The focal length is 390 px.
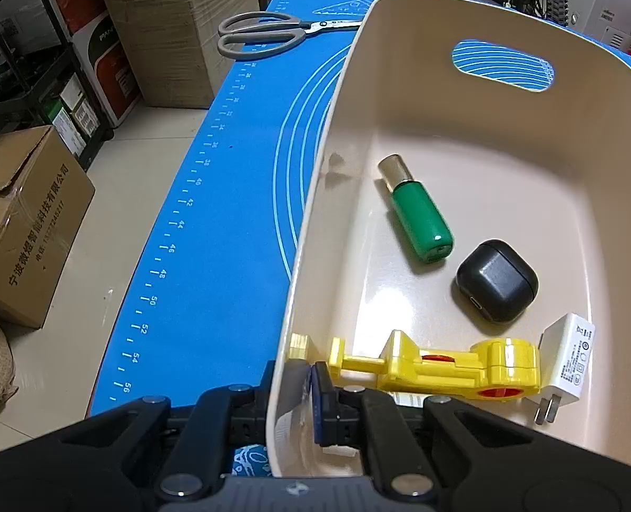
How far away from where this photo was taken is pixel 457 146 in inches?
11.45

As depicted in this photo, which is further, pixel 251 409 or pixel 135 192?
pixel 135 192

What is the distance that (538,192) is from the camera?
269 mm

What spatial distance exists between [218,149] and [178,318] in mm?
141

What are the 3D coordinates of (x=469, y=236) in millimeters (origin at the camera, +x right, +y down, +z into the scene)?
(104, -14, 251)

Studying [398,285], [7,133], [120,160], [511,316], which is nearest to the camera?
[511,316]

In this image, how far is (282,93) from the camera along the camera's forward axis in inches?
12.96

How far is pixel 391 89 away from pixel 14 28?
3.292ft

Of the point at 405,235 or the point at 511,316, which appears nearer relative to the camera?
the point at 511,316

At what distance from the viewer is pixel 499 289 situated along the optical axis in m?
0.206

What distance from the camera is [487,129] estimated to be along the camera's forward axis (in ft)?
0.924

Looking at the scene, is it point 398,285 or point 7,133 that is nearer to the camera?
point 398,285

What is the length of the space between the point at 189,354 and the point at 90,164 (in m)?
0.931

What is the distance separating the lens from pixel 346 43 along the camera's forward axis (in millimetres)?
371

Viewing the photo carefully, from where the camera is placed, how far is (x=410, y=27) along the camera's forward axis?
0.226 metres

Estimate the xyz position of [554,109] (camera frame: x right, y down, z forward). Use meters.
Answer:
(0.185, -0.116, 0.248)

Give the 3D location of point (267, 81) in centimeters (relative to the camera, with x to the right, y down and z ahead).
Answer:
(-4.4, -16.3, 33.8)

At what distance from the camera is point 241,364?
0.708 feet

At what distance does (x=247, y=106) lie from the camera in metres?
0.321

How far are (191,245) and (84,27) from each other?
2.854 feet

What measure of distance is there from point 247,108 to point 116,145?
0.816m

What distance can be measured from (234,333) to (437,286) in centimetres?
12.7

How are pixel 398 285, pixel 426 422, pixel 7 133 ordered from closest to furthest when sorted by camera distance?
pixel 426 422 → pixel 398 285 → pixel 7 133
